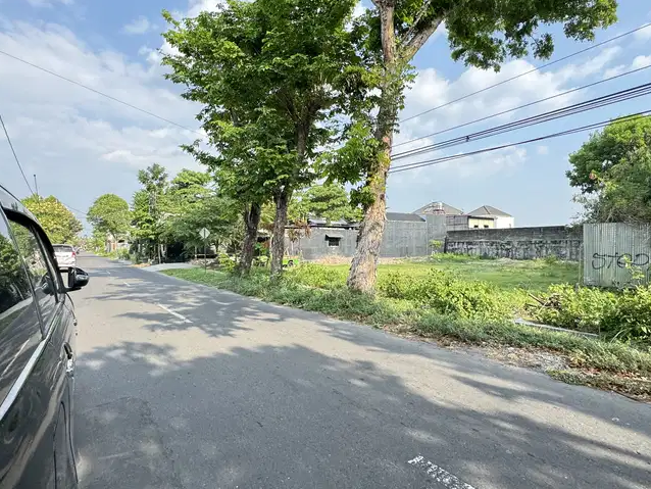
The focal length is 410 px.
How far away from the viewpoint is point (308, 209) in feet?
99.1

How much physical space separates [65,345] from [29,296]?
54 cm

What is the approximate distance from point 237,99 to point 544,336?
10738 millimetres

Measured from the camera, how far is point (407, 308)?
26.6ft

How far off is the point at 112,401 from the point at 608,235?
14.1 meters

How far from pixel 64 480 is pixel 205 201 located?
72.9ft

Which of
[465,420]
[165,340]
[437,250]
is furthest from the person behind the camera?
[437,250]

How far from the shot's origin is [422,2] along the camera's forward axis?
32.2 ft

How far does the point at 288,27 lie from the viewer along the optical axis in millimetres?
10776

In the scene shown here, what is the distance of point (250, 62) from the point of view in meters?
11.5

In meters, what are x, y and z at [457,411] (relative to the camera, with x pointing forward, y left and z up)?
(3.68, -1.17, -1.49)

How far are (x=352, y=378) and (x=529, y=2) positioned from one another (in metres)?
11.0

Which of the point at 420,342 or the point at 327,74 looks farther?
the point at 327,74

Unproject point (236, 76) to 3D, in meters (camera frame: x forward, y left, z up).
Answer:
(11.81, 2.58, 4.85)

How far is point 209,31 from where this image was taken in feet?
41.3

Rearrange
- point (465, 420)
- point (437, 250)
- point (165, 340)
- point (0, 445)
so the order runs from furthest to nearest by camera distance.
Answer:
1. point (437, 250)
2. point (165, 340)
3. point (465, 420)
4. point (0, 445)

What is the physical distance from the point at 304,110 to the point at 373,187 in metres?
4.38

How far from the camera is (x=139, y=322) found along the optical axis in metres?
7.70

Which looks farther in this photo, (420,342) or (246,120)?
(246,120)

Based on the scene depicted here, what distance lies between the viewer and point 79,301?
10.7 m

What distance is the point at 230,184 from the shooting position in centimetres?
1312

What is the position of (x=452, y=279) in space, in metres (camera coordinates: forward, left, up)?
(8.88, -2.73, -0.74)

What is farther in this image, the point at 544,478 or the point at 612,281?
the point at 612,281
